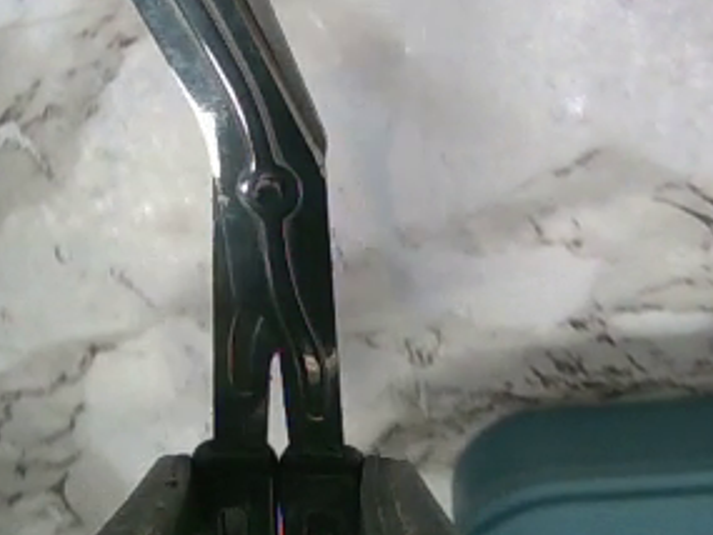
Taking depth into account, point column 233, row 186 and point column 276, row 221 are 0.3 in apart.
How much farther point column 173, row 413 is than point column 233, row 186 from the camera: 3.1 in.
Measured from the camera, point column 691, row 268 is 7.0 in away.
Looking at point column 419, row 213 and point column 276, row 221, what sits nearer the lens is point column 276, row 221.
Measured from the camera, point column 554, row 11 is 6.2 in away.
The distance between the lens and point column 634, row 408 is 7.5 in.
